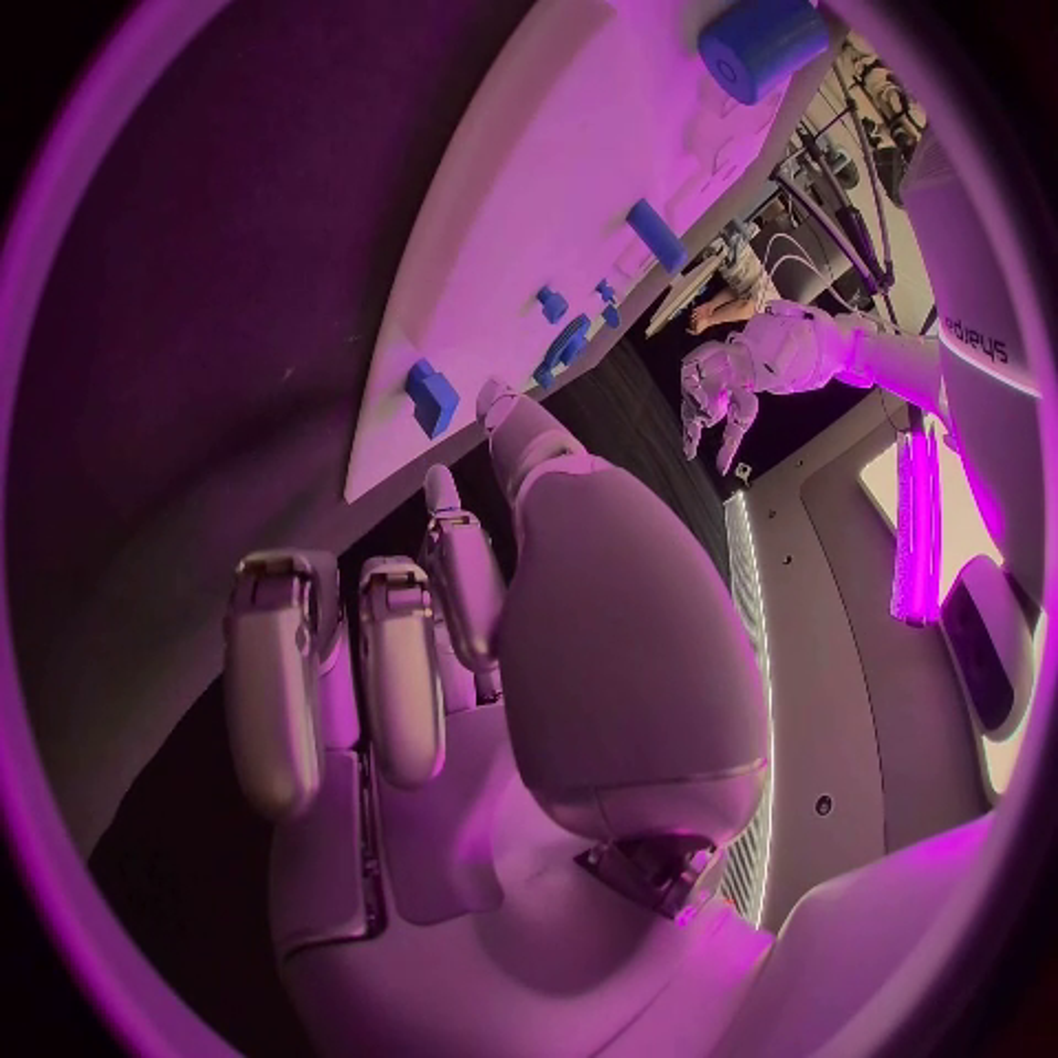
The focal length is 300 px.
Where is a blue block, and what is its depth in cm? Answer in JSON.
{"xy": [435, 397], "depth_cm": 12.5}
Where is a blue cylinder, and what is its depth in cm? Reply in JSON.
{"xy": [640, 219], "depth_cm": 12.1}
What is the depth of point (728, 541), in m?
2.244
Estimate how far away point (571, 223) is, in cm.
10.2
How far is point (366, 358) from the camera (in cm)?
10.6
